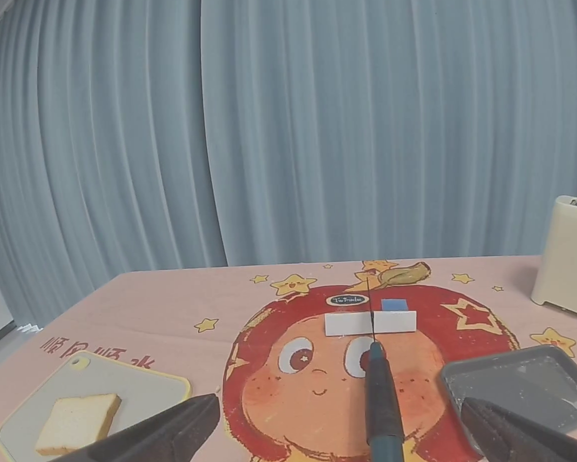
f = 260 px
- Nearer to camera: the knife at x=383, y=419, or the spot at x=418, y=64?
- the knife at x=383, y=419
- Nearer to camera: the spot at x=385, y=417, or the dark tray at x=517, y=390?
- the spot at x=385, y=417
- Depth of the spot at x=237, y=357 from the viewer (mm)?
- 297 millimeters
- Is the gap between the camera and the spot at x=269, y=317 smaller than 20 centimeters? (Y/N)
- N
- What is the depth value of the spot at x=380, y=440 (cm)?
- 11.7 centimeters
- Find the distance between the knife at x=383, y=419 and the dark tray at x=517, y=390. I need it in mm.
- 161 millimeters
